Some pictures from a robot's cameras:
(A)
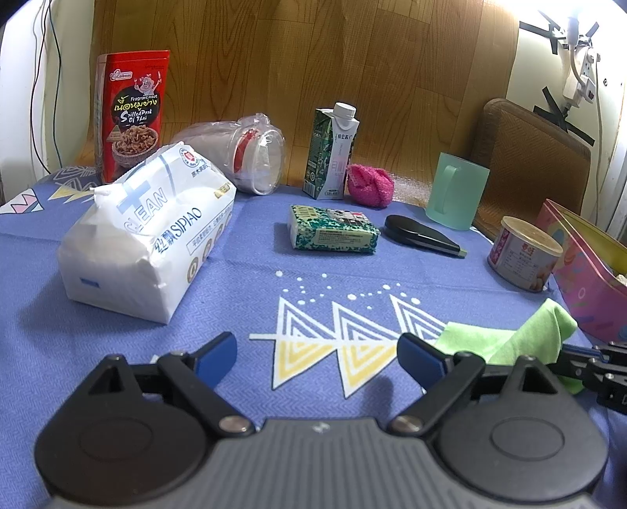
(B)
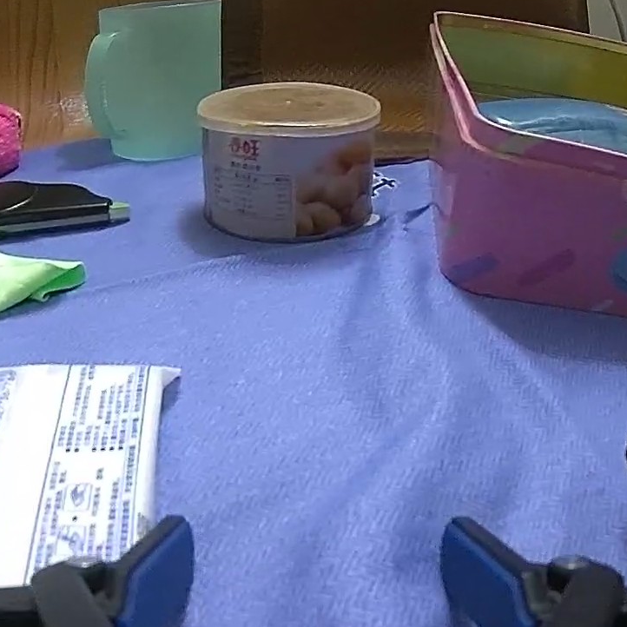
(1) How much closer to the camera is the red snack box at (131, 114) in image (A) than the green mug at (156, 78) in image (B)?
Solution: 0.086 m
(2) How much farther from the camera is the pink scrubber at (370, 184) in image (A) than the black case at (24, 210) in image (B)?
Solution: 0.088 m
